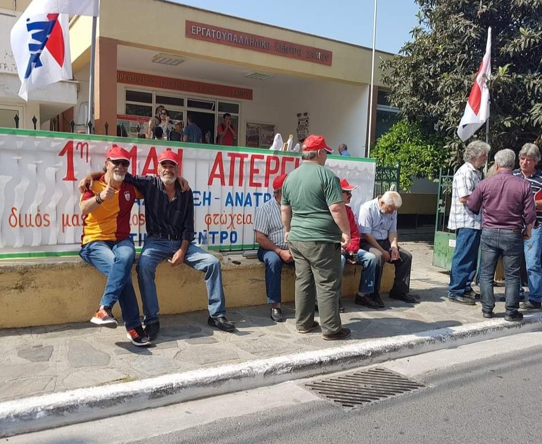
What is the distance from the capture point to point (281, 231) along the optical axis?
17.3 feet

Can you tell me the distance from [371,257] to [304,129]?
36.3 ft

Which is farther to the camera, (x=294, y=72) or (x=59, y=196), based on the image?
(x=294, y=72)

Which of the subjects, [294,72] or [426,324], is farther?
[294,72]

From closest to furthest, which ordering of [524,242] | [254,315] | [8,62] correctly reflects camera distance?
1. [254,315]
2. [524,242]
3. [8,62]

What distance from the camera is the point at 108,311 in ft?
13.2

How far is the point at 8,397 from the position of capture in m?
3.18

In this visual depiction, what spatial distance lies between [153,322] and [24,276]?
3.95 ft

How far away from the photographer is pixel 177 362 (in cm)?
391

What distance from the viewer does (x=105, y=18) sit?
9.86m

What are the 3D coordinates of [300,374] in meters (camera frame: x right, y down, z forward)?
(0.24, 1.23, 4.04)

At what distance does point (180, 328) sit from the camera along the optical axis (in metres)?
4.73

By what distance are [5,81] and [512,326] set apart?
10528 millimetres

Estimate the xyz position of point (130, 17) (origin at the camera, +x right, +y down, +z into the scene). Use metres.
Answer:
(-2.86, -4.17, 10.12)

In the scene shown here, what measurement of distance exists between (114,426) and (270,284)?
91.3 inches

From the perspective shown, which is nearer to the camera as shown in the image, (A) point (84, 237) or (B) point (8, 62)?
(A) point (84, 237)

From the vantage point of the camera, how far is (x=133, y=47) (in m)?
11.0

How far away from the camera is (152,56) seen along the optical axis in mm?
12206

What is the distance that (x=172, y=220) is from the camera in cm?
468

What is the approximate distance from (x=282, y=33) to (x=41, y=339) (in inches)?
389

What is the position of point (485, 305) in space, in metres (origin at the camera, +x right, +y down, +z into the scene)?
(2.40, 0.94, 5.62)

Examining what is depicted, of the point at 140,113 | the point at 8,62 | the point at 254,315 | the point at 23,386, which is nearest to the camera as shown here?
the point at 23,386

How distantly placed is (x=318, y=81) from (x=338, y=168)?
915 centimetres
